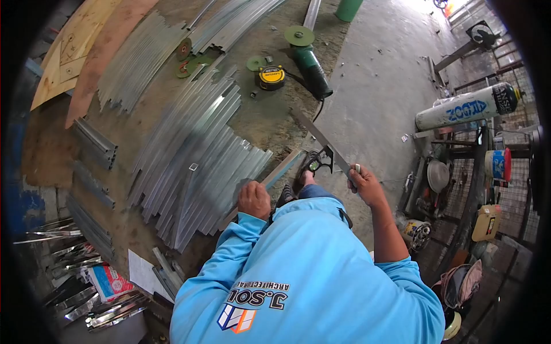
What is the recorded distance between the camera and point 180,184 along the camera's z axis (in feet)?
1.71

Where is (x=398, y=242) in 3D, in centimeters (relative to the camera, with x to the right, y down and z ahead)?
(31.4, 18.2, 34.0)

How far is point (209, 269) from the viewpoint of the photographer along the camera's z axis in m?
0.34

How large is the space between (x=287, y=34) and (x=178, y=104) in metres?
0.45

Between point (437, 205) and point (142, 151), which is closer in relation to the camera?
point (142, 151)

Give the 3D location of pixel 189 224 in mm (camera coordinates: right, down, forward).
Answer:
(-290, 184, 530)

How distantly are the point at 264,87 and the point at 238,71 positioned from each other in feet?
0.43

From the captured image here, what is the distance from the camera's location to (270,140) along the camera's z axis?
1.833 feet

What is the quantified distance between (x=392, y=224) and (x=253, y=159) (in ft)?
1.45

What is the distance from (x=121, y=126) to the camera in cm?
52.5

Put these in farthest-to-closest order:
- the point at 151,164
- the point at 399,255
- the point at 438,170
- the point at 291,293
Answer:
1. the point at 438,170
2. the point at 151,164
3. the point at 399,255
4. the point at 291,293

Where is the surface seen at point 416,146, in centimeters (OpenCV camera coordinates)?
(136.9, -23.8, 129.1)

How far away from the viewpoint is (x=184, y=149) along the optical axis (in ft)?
1.69

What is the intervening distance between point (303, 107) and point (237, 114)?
0.709ft

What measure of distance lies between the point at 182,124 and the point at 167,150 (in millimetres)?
101

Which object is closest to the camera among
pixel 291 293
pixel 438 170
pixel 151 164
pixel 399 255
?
pixel 291 293

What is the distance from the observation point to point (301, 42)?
1.538 ft

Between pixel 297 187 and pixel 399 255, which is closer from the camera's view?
pixel 399 255

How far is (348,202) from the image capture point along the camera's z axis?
53.18 inches

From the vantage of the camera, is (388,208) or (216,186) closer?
(388,208)

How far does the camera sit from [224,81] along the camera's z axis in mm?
525

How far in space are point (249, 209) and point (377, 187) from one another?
0.34 m

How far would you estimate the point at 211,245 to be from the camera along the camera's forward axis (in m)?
0.54
